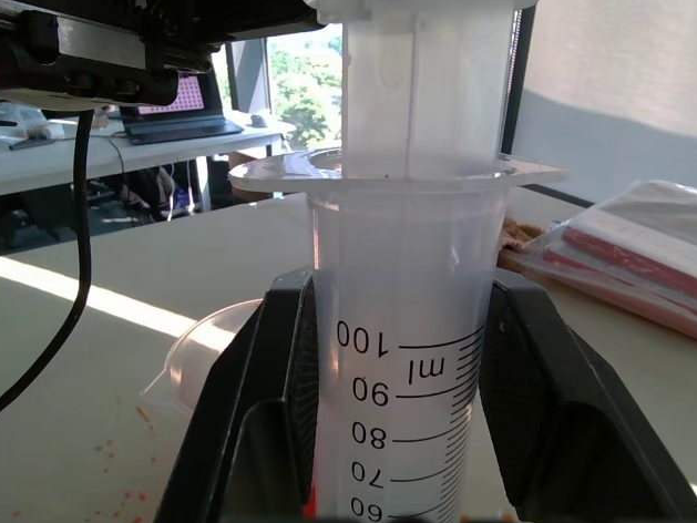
Am I right that the syringe at <409, 362> is closer to the camera than the spot at <171, 88>, or not?
=> yep
From the camera's point of view, is the spot at <615, 305> or the spot at <205, 30> farther away?
=> the spot at <615, 305>
What's the z-distance of the spot at <324, 200> from the camera?
=> 7.6 cm
At what distance from the camera does the spot at <344, 194> appear?
=> 7.3 cm
What depth does the camera see the spot at <495, 91> at?
=> 7.1 cm
